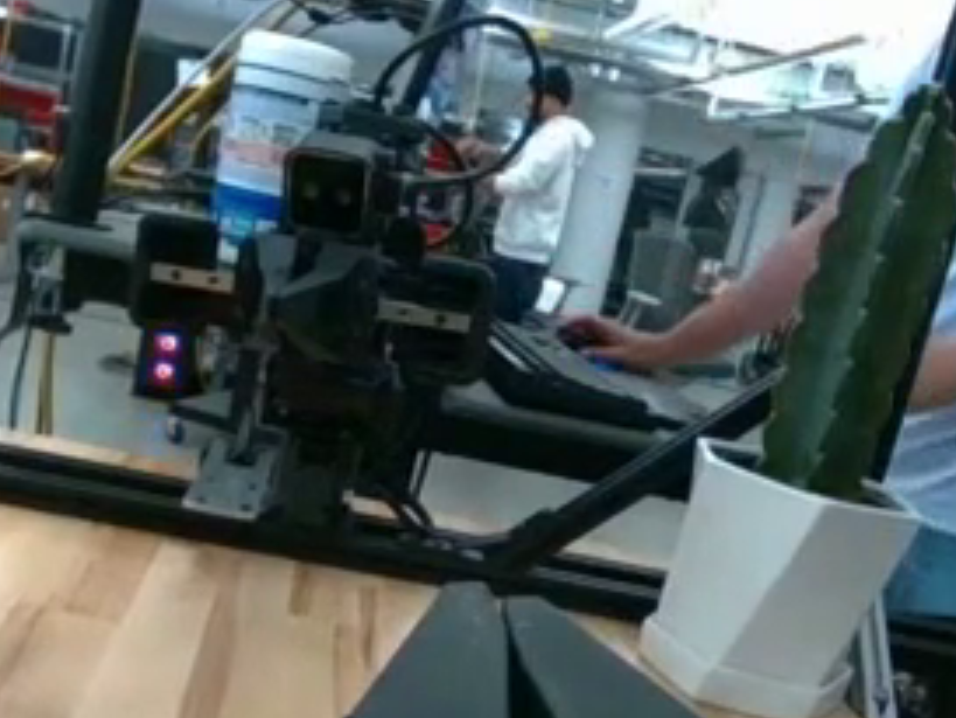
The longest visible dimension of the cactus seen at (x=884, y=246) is 25.4 cm.
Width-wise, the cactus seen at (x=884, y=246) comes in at 7.3 cm.
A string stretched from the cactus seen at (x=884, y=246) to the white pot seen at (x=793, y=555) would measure 20.1 cm.
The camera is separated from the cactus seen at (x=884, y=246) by 67.0 cm.
